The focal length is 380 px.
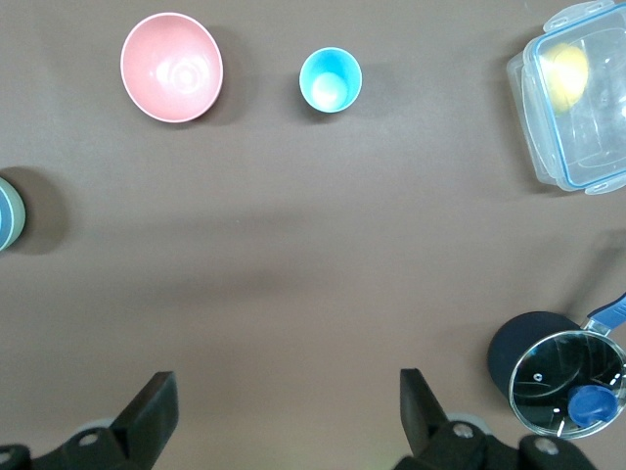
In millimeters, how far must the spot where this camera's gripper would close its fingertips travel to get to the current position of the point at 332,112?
424

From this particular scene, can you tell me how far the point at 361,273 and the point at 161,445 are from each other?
487 millimetres

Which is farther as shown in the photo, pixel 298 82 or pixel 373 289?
pixel 373 289

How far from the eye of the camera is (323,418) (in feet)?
2.16

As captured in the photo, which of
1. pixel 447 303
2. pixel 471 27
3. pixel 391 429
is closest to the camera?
pixel 471 27

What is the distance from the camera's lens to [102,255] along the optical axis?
0.60 meters

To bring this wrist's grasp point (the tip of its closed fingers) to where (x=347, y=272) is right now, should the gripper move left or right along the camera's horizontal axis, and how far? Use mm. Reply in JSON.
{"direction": "right", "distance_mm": 62}

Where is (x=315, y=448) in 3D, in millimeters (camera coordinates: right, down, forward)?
(0, 378, 670)

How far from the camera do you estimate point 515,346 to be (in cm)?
57.6

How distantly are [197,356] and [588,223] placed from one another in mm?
665

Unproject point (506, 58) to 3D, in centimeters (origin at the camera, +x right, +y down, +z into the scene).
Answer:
(27.4, -25.6, 53.9)

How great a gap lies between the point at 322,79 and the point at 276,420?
1.856 ft

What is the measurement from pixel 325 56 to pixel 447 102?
0.19 meters

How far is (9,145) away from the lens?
56.9cm

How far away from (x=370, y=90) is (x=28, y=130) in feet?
1.69

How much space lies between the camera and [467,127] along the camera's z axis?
0.56 m

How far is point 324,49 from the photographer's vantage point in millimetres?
503

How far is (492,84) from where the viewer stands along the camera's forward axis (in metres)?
0.55

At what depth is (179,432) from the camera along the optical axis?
26.26 inches

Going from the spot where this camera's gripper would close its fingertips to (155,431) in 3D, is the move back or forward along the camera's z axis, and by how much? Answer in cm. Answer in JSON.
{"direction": "back", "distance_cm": 3.5}

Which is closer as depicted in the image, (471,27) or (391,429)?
(471,27)

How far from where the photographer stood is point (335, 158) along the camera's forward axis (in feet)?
1.86

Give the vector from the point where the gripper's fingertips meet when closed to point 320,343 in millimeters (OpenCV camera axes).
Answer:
(19, 117, 464)

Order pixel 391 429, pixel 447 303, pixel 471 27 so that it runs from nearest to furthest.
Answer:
1. pixel 471 27
2. pixel 447 303
3. pixel 391 429

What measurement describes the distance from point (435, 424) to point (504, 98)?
562mm

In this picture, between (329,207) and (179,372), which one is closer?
(329,207)

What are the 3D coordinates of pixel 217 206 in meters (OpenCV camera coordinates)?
(-0.151, -0.047, 0.584)
